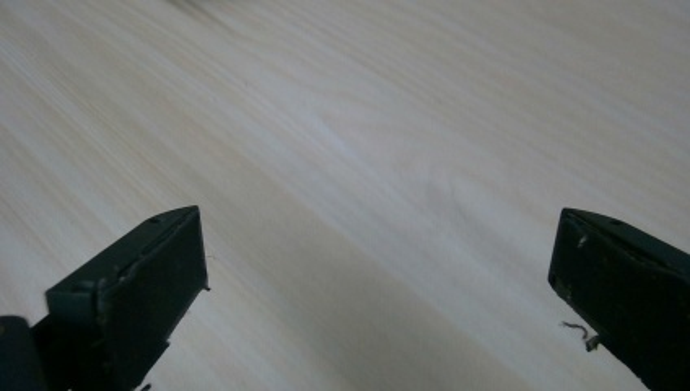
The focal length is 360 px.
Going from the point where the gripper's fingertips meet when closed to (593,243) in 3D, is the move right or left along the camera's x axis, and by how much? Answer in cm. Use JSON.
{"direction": "right", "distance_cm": 4.3}

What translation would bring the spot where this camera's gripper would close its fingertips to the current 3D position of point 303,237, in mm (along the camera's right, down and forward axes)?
(-32, 17, 84)

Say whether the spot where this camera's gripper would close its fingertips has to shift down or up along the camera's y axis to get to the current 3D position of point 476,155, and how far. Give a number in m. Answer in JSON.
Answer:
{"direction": "up", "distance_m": 0.031}

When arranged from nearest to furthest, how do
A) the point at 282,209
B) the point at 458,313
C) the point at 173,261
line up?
the point at 173,261 → the point at 458,313 → the point at 282,209

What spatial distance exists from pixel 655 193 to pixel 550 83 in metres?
0.092

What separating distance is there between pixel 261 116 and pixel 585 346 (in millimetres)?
221

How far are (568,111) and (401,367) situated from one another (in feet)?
0.632

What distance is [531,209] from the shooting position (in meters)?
0.203

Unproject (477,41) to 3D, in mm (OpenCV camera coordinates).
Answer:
(96, -111, 254)

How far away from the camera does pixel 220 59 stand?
0.246m

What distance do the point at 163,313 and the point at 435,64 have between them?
231mm

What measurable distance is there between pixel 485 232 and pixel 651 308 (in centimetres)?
13.9

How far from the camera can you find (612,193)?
208 mm

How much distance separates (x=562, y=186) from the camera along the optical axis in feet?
0.685

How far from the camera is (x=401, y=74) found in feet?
0.792

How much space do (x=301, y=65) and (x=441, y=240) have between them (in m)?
0.149

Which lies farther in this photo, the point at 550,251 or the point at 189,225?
the point at 550,251

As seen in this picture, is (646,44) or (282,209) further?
(646,44)

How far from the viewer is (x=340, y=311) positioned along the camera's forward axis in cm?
18.1

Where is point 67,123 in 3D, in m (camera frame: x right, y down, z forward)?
(-0.178, -0.046, 0.226)

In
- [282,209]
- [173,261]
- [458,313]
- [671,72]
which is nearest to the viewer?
[173,261]

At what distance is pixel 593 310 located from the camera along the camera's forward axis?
74 mm

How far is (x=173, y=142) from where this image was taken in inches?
8.67

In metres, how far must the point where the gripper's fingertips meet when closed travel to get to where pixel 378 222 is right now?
0.089

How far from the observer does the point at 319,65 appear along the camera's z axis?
0.801ft

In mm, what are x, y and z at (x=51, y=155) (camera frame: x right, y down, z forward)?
(-181, -24, 217)
